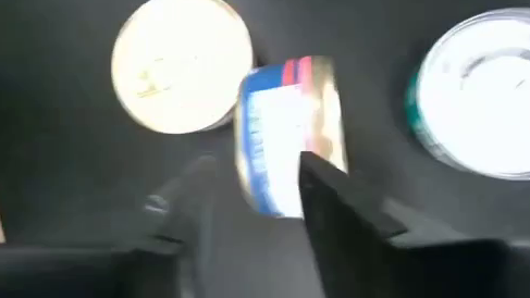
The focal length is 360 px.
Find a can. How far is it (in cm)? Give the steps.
Pixel: (495, 96)
Edges: (493, 11), (493, 176)
Apparent span = 176 - 11 = 165 px
Actual span ≈ 8.8 cm
Distance from the camera = focal length * actual span / apparent span = 360 * 8.8 / 165 = 19.2 cm
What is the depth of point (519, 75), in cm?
18.3
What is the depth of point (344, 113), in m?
0.23
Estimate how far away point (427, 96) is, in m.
0.19
